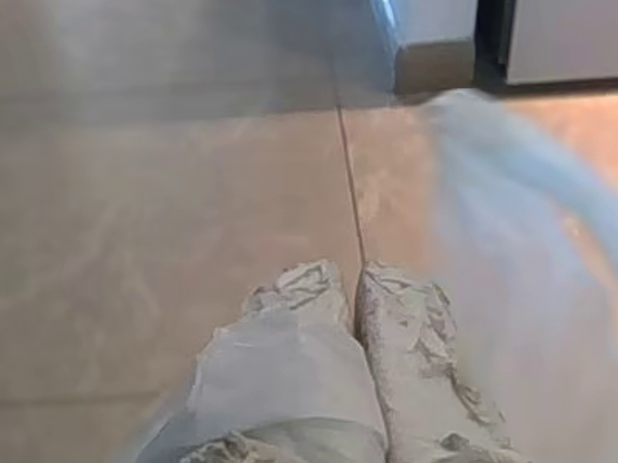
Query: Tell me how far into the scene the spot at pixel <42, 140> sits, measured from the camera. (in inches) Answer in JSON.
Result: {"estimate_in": 56.0}
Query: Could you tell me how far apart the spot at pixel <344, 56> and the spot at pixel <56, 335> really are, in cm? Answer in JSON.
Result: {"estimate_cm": 69.9}
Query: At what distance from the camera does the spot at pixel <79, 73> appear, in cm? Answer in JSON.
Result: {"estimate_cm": 156.5}
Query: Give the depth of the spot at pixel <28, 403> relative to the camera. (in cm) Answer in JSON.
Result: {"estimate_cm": 102.3}
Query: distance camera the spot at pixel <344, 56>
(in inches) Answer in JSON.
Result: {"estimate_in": 62.5}
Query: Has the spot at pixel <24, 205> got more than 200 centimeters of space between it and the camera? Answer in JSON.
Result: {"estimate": false}
